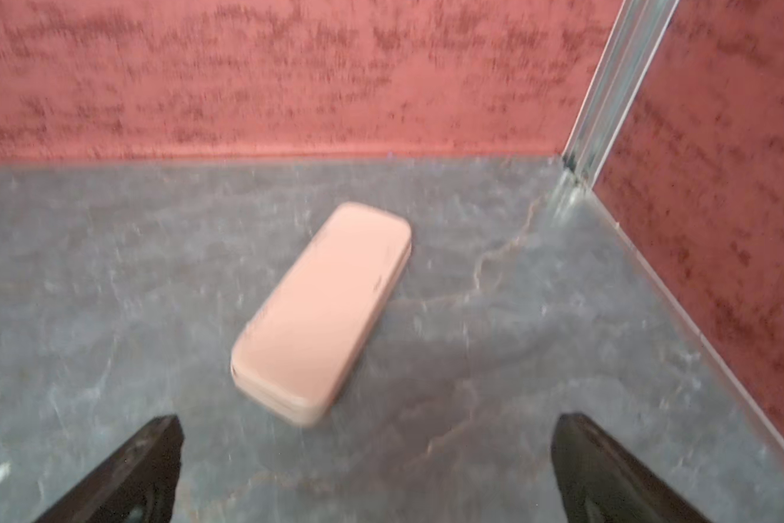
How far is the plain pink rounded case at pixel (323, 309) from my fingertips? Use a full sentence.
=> From the end effector fingertips to the plain pink rounded case at pixel (323, 309) it is 17.3 centimeters.
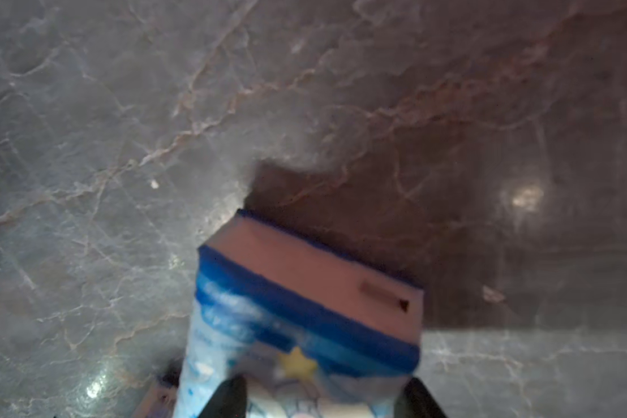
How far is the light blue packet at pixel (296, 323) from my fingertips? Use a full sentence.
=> From the end effector fingertips to the light blue packet at pixel (296, 323) it is 2.7 centimeters.
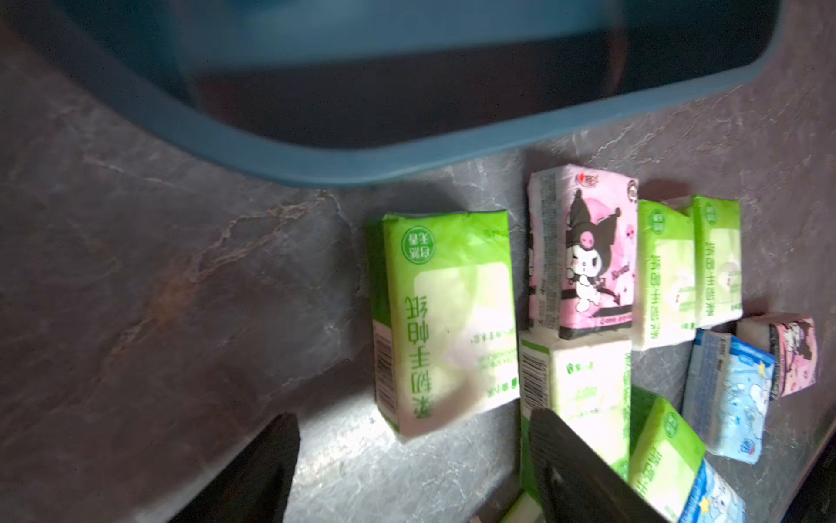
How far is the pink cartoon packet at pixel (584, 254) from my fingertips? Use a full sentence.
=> From the end effector fingertips to the pink cartoon packet at pixel (584, 254) it is 9.7 centimeters.
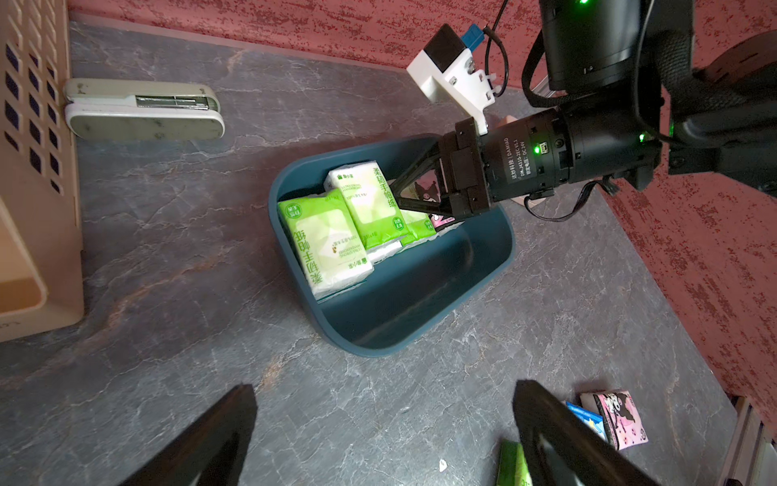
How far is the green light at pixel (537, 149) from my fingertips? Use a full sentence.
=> From the end effector fingertips to the green light at pixel (537, 149) it is 19.0 centimeters.
